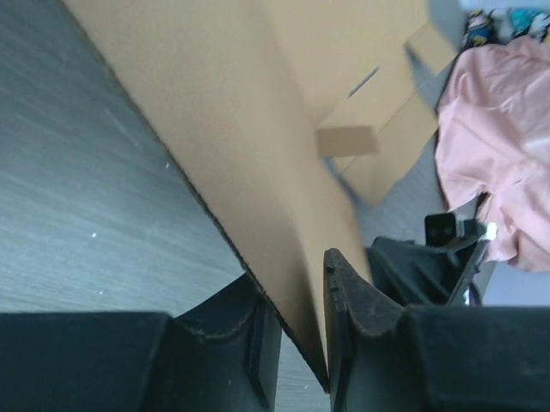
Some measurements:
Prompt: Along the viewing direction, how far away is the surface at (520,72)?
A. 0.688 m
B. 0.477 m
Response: B.

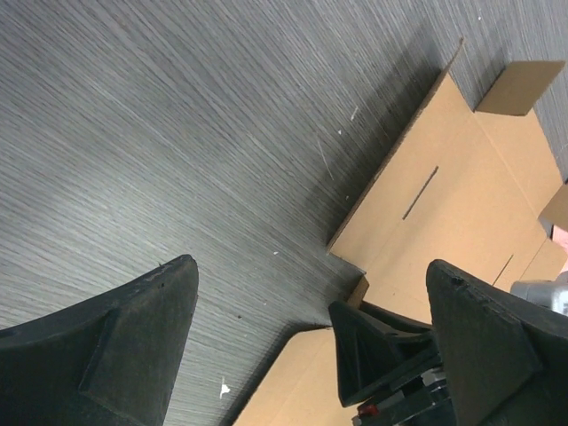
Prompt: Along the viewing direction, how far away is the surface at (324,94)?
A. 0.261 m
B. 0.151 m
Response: A.

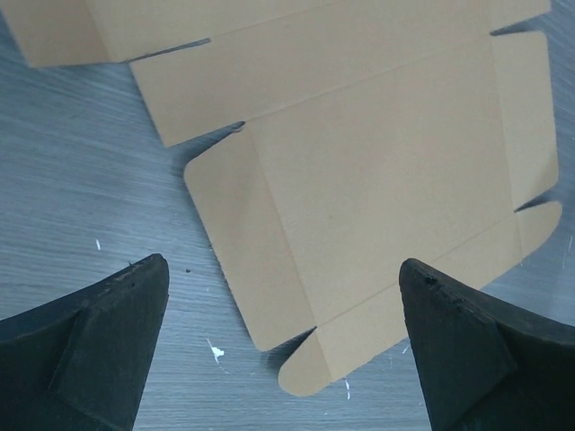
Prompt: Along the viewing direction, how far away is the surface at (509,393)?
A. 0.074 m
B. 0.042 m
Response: A.

